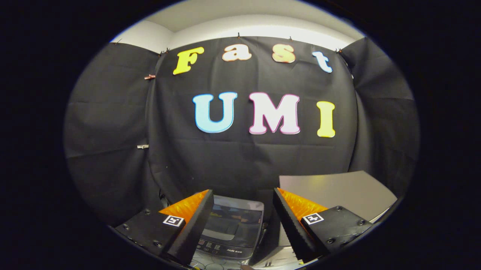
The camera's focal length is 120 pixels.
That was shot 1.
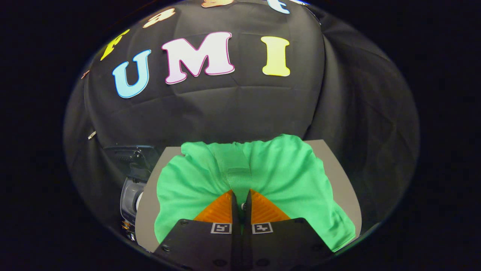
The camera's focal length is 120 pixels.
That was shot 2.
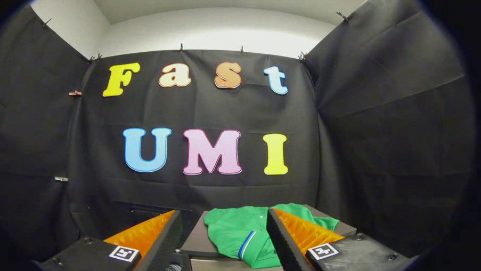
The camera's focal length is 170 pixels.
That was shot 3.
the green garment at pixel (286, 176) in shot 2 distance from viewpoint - 15.5 centimeters
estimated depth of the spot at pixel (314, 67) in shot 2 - 49.3 centimeters
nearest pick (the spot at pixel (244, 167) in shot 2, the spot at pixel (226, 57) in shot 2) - the spot at pixel (244, 167) in shot 2
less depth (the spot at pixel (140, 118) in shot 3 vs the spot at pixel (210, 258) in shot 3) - the spot at pixel (210, 258) in shot 3
